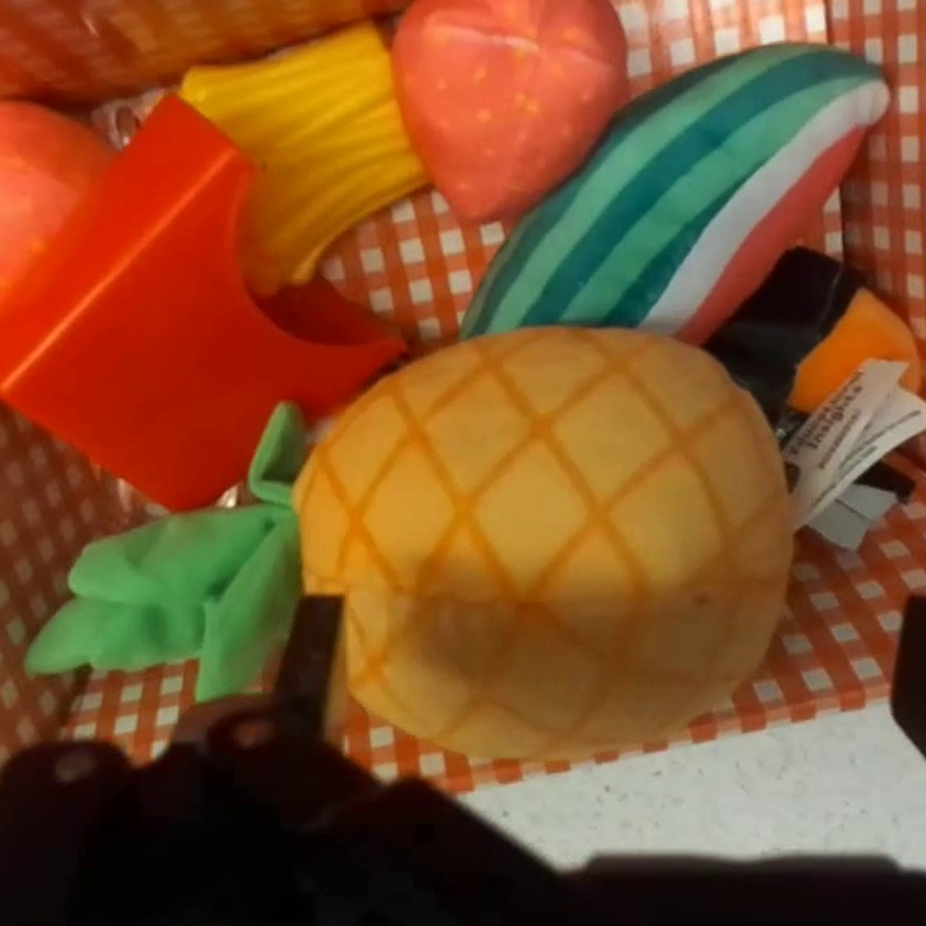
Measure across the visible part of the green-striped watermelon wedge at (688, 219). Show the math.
Real size ≈ 4.5 cm
Edges: (602, 137), (756, 283)
Apparent size = √((756 − 602)² + (283 − 137)²) = 212 px
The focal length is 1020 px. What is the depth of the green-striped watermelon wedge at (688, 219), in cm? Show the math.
Depth = focal length × real size / apparent size = 1020 × 4.5 / 212 = 21.7 cm
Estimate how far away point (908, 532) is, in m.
0.231
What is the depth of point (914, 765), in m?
0.346
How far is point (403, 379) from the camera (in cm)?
19.5
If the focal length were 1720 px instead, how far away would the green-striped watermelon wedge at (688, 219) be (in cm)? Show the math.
Depth = focal length × real size / apparent size = 1720 × 4.5 / 212 = 36.5 cm
